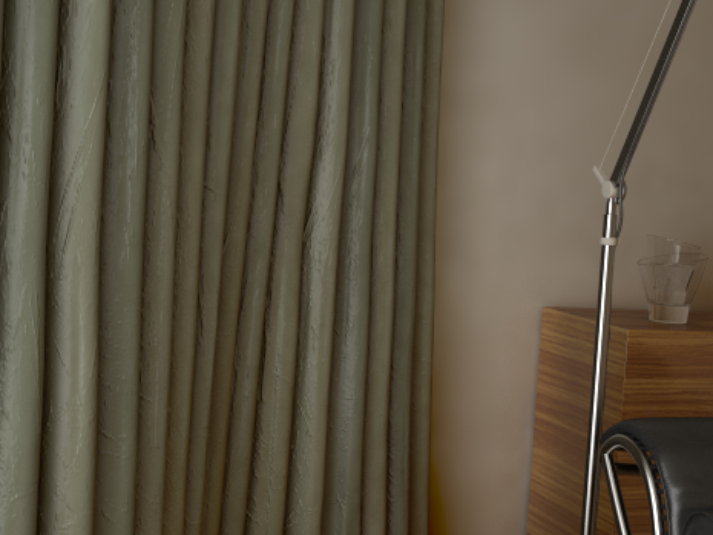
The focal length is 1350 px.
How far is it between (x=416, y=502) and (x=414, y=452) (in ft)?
0.34

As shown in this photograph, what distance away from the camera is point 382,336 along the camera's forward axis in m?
2.69

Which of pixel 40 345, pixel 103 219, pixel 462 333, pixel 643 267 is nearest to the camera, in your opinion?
pixel 40 345

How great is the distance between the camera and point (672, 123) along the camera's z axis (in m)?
3.26

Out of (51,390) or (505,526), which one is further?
(505,526)

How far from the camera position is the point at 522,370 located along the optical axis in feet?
10.5

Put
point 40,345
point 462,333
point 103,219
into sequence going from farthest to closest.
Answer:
point 462,333 → point 103,219 → point 40,345

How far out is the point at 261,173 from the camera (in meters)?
2.35

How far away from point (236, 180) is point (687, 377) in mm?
1126

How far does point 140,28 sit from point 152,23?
3 cm

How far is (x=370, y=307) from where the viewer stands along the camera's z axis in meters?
2.68

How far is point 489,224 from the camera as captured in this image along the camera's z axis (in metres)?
3.14

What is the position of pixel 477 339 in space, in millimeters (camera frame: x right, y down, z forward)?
(284, 168, 3157)

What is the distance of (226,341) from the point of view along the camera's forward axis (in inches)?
89.9

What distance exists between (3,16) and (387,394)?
4.08 ft

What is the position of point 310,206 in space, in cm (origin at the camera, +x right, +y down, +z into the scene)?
(-8, -11, 251)

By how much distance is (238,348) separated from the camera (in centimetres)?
237

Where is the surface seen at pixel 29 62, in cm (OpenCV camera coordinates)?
(-41, -26, 172)

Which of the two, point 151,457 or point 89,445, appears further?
point 151,457

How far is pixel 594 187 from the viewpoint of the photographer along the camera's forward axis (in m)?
3.21

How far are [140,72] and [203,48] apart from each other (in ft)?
0.63

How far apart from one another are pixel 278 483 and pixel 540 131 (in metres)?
1.14

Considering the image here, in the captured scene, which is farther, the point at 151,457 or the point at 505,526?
the point at 505,526
